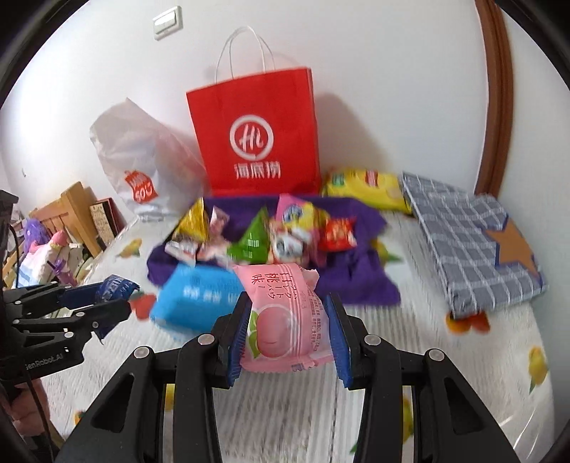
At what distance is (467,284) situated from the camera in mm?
217

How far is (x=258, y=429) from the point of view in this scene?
15.2 centimetres

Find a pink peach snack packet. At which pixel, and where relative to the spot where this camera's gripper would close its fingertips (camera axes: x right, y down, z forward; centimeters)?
(283, 316), offset (-0.4, -0.2, -3.2)

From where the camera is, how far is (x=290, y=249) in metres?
0.256

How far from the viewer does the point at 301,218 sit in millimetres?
303

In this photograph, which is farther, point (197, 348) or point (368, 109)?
point (368, 109)

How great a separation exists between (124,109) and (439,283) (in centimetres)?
64.2

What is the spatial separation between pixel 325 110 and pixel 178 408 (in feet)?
1.658

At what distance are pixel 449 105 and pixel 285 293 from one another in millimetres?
550

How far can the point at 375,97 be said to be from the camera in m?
0.369

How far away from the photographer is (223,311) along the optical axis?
0.201 metres

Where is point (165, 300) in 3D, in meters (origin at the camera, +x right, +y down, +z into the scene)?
(-0.141, 0.066, 0.216)

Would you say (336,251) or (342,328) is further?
(336,251)

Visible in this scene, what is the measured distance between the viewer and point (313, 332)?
0.097m

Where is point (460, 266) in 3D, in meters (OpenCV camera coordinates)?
(0.242, 0.034, 0.240)

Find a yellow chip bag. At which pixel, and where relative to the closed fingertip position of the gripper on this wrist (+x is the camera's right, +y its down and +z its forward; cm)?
(367,188), offset (15.1, -14.2, 27.4)

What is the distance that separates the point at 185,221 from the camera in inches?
12.47

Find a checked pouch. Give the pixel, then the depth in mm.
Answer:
(473, 249), 268 mm

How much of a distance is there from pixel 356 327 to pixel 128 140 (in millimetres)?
483

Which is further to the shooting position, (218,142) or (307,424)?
(218,142)
